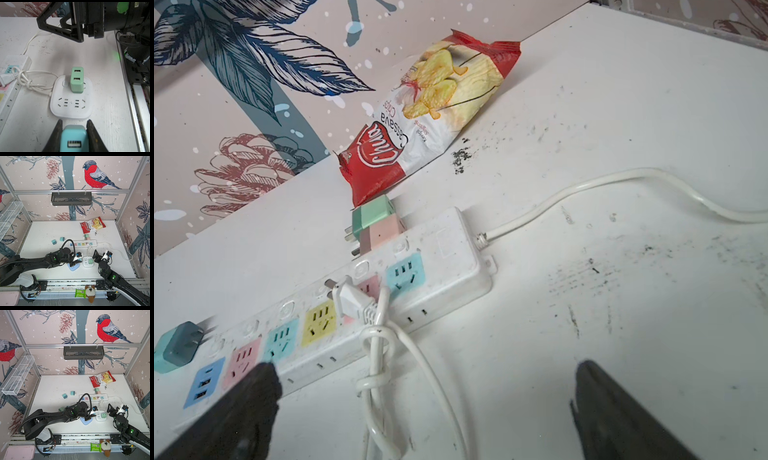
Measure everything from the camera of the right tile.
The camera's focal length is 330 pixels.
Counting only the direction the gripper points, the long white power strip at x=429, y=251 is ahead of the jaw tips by 0.161 meters.
